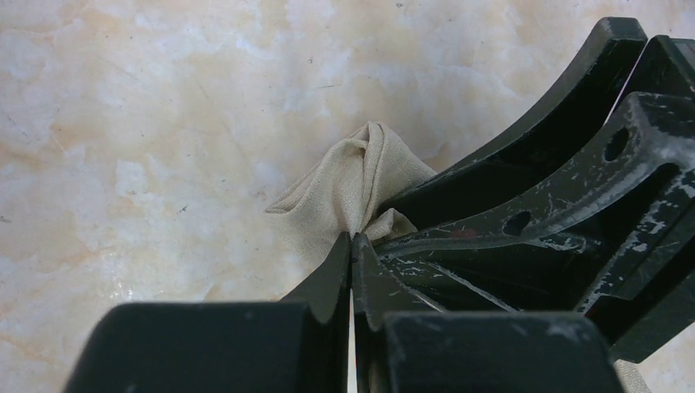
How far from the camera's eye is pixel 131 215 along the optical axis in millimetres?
169

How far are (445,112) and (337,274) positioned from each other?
146 mm

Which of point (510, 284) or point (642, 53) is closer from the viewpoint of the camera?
point (642, 53)

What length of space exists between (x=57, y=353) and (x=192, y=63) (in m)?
0.150

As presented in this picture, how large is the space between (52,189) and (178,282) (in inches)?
2.78

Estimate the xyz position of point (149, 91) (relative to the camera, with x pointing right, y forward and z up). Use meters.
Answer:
(-0.100, 0.172, 0.052)

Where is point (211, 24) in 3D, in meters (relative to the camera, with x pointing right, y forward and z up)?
(-0.073, 0.180, 0.089)

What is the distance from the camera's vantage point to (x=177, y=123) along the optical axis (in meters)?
0.175

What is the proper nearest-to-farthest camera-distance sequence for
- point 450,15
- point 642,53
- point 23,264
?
1. point 642,53
2. point 23,264
3. point 450,15

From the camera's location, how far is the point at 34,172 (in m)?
0.160

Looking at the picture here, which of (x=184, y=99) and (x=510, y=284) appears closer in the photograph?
(x=510, y=284)

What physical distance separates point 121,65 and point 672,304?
231mm

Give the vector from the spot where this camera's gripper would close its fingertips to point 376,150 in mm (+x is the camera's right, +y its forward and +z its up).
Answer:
(10, 11, 40)

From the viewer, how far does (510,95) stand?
0.221m

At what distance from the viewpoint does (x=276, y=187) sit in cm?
18.5

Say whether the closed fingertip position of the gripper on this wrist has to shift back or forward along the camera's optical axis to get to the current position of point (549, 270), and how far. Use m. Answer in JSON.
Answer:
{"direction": "back", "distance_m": 0.027}

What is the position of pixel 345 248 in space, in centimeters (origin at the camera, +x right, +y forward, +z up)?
(-0.3, 12.4, -1.8)

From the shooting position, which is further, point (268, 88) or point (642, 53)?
point (268, 88)

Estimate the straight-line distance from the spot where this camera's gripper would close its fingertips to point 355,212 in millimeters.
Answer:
13

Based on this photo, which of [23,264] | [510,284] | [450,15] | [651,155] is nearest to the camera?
[651,155]

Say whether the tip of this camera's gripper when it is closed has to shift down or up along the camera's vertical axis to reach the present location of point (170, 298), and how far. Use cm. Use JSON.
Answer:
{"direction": "down", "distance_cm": 3.0}

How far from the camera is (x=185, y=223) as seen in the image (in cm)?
17.4

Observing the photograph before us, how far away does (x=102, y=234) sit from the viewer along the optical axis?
16.6 cm

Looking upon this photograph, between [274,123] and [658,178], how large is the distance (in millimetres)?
158

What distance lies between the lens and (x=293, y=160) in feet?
0.616

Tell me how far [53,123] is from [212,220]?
0.084 metres

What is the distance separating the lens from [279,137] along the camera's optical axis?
0.612 feet
